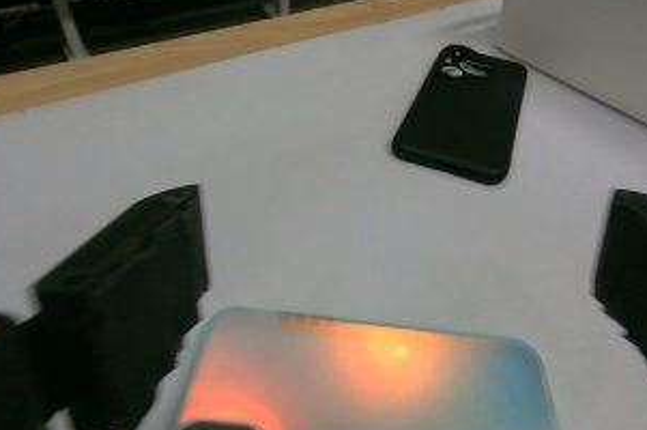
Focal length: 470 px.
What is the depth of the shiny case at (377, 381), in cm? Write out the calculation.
Physical size ≈ 14.8 cm
Edges: (188, 381), (544, 381)
Size in the image = 544 - 188 = 356 px
Depth = focal length · physical size / size in the image = 470 · 14.8 / 356 = 19.5 cm
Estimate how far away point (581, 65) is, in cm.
37.2
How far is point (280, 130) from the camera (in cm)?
31.4
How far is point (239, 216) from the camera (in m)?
0.26
